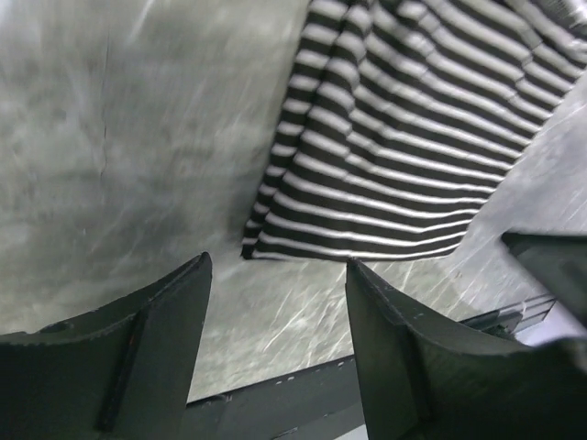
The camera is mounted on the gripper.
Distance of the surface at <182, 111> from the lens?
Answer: 0.131 meters.
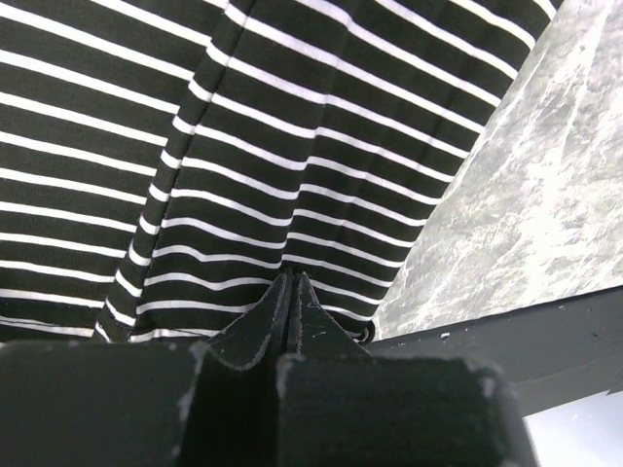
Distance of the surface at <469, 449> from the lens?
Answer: 0.029 meters.
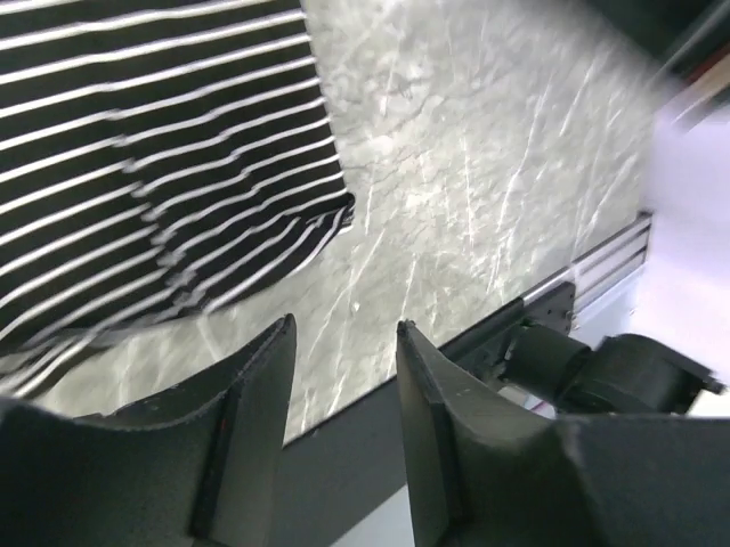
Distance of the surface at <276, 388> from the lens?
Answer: 0.119 meters.
